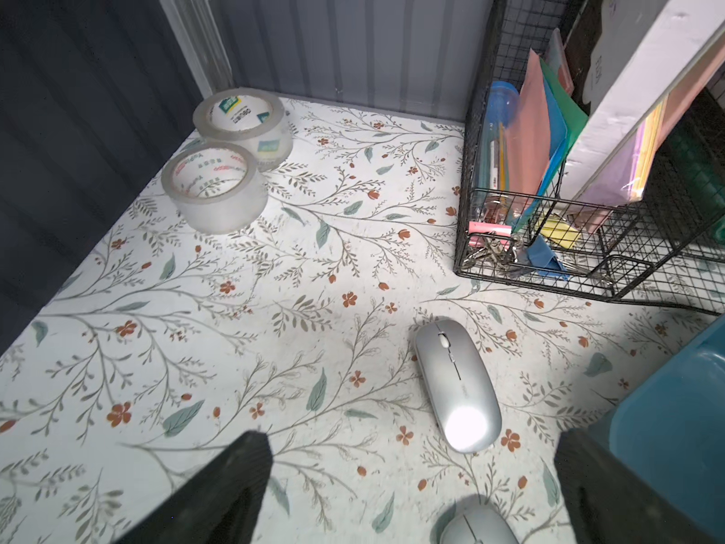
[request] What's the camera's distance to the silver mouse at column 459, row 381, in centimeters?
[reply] About 26.4 cm.
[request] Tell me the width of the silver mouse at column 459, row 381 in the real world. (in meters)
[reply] I'd say 0.056 m.
